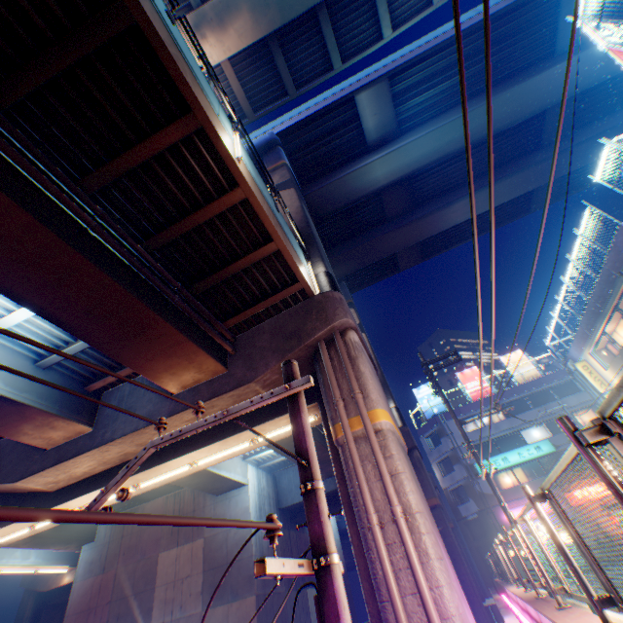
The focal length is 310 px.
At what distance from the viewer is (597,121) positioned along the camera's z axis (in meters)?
25.9

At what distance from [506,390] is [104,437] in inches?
1562

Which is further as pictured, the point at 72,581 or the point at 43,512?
the point at 72,581

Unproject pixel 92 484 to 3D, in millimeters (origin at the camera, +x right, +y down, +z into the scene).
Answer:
(-7898, 6245, 11258)

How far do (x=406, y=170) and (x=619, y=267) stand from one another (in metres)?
14.5

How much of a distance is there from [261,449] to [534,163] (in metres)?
30.6

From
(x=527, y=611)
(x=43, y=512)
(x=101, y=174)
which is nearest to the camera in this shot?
(x=43, y=512)

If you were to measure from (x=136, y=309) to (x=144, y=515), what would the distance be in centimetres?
731

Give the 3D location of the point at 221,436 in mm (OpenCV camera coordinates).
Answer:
(-2992, 4157, 10352)

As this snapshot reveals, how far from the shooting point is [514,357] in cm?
3981

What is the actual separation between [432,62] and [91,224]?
2431cm

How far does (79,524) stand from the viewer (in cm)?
1941

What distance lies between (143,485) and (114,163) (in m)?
10.8

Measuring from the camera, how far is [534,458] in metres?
31.6

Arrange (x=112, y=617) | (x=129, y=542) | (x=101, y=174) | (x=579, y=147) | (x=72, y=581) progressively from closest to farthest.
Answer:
(x=101, y=174) → (x=112, y=617) → (x=129, y=542) → (x=72, y=581) → (x=579, y=147)

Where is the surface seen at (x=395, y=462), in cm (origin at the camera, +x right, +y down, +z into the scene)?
(194, 349, 718)

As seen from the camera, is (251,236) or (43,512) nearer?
(43,512)

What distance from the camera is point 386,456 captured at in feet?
24.0

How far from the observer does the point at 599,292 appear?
19.6 metres

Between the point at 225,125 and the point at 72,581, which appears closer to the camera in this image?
the point at 225,125

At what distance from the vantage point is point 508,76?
2225 centimetres

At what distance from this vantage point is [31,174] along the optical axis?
5.63 metres

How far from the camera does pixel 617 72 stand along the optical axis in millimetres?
21984
